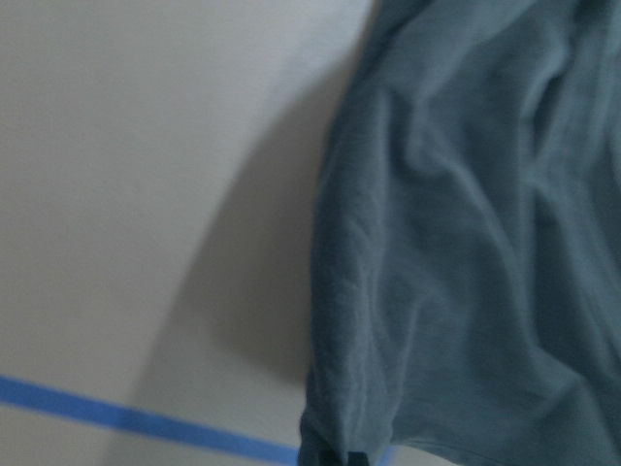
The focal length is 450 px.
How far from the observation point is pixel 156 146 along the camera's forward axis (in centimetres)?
21.1

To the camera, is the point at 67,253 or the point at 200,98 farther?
the point at 200,98

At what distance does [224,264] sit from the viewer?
0.740ft

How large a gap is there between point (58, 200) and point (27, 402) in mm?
85

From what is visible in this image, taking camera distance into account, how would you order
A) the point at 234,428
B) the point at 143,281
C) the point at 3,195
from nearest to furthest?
the point at 3,195 < the point at 143,281 < the point at 234,428

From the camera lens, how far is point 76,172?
19.5cm

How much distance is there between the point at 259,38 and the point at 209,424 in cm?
19.7

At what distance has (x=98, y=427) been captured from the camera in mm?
199

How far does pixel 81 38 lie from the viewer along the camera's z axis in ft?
0.638

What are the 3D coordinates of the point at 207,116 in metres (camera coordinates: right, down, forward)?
(-0.051, -0.059, 0.221)

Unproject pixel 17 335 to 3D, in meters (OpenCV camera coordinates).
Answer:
(-0.121, 0.041, 0.186)

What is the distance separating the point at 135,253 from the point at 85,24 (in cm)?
10.2

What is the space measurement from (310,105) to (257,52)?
0.123ft

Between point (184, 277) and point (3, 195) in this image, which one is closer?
point (3, 195)

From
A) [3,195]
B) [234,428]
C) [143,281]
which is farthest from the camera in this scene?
[234,428]

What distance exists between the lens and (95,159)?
199 millimetres

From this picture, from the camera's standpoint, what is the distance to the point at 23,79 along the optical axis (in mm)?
185

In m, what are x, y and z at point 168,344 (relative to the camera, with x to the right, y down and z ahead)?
(-0.067, 0.051, 0.213)

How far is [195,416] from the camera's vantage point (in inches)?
8.65

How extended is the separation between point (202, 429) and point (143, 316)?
0.064 metres

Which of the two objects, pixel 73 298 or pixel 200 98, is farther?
pixel 200 98

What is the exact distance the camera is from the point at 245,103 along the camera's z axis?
230 millimetres

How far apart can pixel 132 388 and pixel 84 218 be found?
0.080m
